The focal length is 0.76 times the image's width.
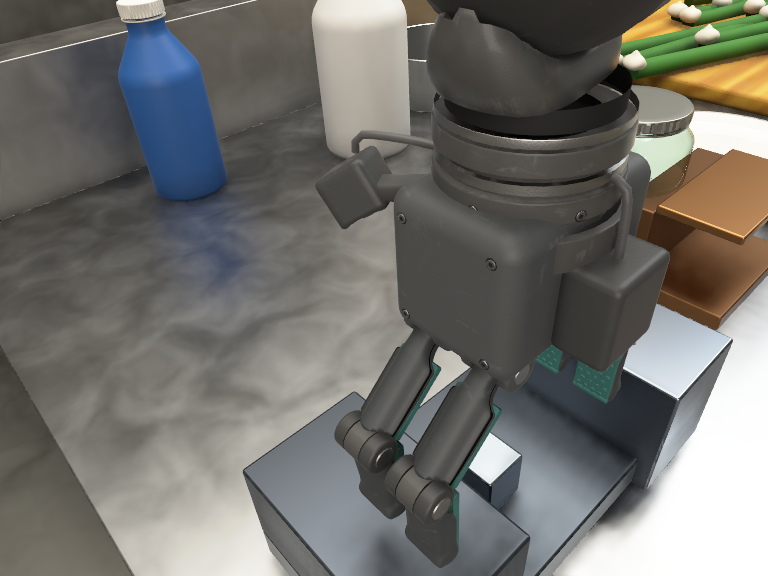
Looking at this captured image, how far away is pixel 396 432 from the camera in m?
0.229

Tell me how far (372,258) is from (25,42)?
49.8cm

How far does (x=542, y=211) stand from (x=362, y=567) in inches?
7.38

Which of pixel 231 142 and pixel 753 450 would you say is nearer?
pixel 753 450

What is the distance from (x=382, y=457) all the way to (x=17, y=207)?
0.683 metres

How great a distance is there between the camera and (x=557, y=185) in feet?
0.557

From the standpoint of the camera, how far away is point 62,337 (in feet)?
1.766

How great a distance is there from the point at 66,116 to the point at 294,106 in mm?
333

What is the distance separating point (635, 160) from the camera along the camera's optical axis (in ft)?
0.664

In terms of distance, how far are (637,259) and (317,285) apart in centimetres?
41.6

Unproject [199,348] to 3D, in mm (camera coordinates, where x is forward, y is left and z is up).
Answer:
(516, 161, -53)

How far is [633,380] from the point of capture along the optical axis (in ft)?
1.140

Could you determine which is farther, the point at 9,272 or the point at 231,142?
the point at 231,142

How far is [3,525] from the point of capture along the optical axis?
1.653 ft

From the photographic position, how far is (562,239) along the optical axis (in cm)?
17.9

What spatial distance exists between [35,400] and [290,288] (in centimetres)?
23.3

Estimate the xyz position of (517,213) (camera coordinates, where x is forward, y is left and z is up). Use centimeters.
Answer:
(17.6, -4.0, 2.2)

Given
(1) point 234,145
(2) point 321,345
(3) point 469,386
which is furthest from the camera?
(1) point 234,145

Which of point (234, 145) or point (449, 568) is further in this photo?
point (234, 145)

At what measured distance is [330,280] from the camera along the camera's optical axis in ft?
1.911

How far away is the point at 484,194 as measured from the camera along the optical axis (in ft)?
0.584

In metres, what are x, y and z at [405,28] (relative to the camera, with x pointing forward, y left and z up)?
(0.713, -0.026, 0.313)

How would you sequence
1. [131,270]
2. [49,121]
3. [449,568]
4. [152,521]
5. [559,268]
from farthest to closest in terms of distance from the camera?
[49,121] > [131,270] > [152,521] > [449,568] > [559,268]
